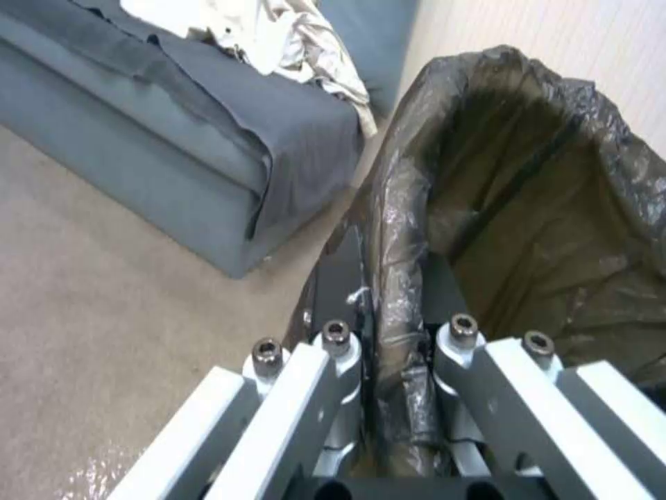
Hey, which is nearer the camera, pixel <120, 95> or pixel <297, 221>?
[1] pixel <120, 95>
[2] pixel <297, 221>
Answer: 1
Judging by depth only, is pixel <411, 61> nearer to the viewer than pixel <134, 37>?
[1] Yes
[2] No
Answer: 2
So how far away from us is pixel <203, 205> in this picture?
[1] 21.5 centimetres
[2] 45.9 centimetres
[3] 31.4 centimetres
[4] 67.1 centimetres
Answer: 4
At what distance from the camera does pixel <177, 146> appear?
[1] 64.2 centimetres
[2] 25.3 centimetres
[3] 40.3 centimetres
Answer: 1
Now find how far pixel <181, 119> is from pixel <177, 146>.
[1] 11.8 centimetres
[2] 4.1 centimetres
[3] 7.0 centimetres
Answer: 2
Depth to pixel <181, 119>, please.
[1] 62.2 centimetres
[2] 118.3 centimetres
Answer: 1
